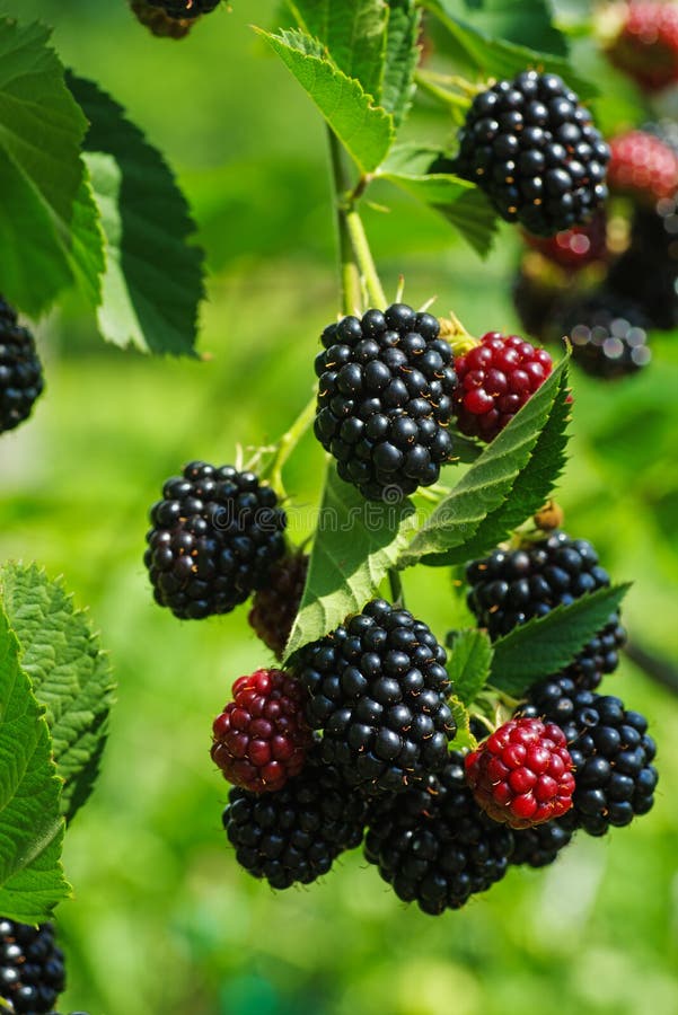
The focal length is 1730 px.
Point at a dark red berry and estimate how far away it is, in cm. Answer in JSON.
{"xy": [262, 732], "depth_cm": 24.9}
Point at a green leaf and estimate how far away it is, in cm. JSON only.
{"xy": [139, 232], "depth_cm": 30.3}
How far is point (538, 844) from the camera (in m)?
0.270
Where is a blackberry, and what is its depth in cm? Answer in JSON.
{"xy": [385, 400], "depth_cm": 25.0}
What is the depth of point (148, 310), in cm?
30.4
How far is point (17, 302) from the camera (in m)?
0.309
